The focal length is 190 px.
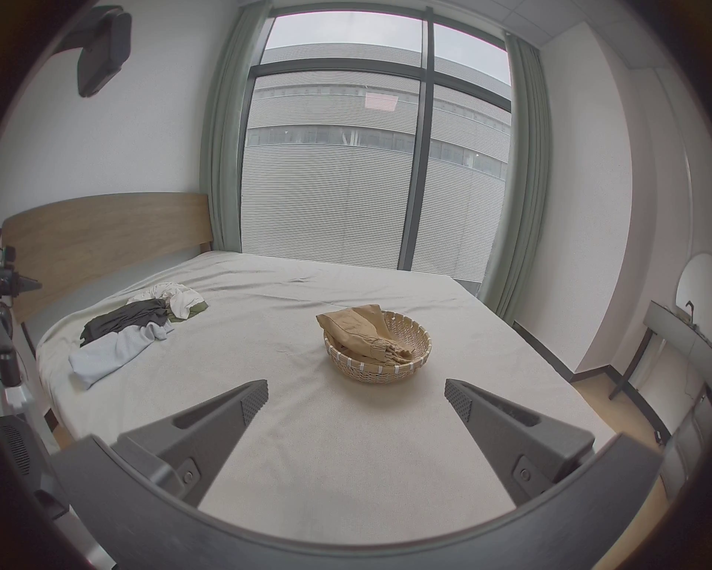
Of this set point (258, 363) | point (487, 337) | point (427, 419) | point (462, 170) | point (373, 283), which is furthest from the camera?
point (462, 170)

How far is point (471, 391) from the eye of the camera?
0.242 ft

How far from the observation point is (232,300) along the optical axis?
695 mm

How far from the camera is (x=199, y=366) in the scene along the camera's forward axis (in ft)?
1.25

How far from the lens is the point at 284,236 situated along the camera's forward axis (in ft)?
4.88

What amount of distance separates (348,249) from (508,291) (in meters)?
1.39

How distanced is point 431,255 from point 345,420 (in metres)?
1.37

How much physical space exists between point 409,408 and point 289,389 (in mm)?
260

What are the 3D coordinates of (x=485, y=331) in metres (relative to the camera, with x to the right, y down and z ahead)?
(0.530, 0.183, 0.679)

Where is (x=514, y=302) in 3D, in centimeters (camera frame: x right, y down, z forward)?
(138.0, 14.6, 135.7)

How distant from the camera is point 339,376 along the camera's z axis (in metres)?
0.42

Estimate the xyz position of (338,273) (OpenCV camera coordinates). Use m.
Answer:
(-0.102, -0.077, 1.175)

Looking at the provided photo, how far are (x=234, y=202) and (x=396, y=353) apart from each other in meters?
1.56

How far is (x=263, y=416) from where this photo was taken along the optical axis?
30.5 cm

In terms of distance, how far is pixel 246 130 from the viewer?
3.920 feet

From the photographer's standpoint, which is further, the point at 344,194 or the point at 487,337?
the point at 344,194

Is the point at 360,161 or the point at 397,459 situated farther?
the point at 360,161

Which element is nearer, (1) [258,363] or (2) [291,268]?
(1) [258,363]

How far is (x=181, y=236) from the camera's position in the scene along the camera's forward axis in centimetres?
102.7

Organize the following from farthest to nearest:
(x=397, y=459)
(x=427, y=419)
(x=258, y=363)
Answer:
1. (x=258, y=363)
2. (x=427, y=419)
3. (x=397, y=459)

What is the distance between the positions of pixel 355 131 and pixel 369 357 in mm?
1568

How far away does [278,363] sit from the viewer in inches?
17.44

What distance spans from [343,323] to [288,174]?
139.5 centimetres
